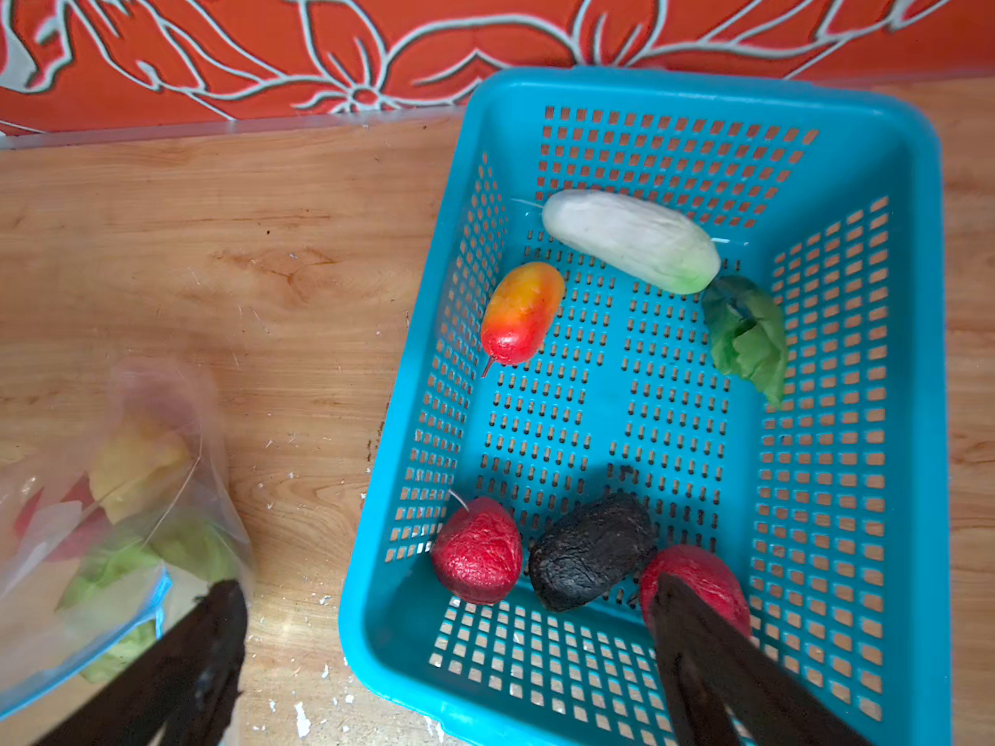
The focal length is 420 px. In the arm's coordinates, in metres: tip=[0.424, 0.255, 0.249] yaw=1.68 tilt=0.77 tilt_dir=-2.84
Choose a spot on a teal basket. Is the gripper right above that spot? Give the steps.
Teal basket: pixel (903, 386)
Where the gripper would land: (498, 530)
Offset right in the picture ≈ 0.204 m
Offset up in the picture ≈ 0.066 m
Picture right, in the arm's axes = (cos(yaw), sin(yaw)) = (cos(1.68), sin(1.68)) = (-0.109, 0.994)
Picture up, in the arm's axes = (-sin(yaw), cos(yaw)) = (-0.994, -0.109)
Move = offset right × picture right + offset up × picture up = 0.204 × (-0.109, 0.994) + 0.066 × (-0.994, -0.109) = (-0.088, 0.196) m
New position = tip + move = (0.424, 0.255) + (-0.088, 0.196) = (0.336, 0.451) m
Length of the move = √((-0.088)² + 0.196²) = 0.215 m
Lined up (within 0.02 m)? 0.215 ≥ 0.02, so no
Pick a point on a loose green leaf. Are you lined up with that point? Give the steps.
Loose green leaf: pixel (747, 335)
Where the gripper would land: (498, 530)
Offset right in the picture ≈ 0.175 m
Offset up in the picture ≈ 0.117 m
Picture right, in the arm's axes = (cos(yaw), sin(yaw)) = (cos(1.68), sin(1.68)) = (-0.109, 0.994)
Picture up, in the arm's axes = (-sin(yaw), cos(yaw)) = (-0.994, -0.109)
Move = offset right × picture right + offset up × picture up = 0.175 × (-0.109, 0.994) + 0.117 × (-0.994, -0.109) = (-0.135, 0.161) m
New position = tip + move = (0.424, 0.255) + (-0.135, 0.161) = (0.289, 0.416) m
Length of the move = √((-0.135)² + 0.161²) = 0.210 m
Lined up (within 0.02 m)? 0.210 ≥ 0.02, so no
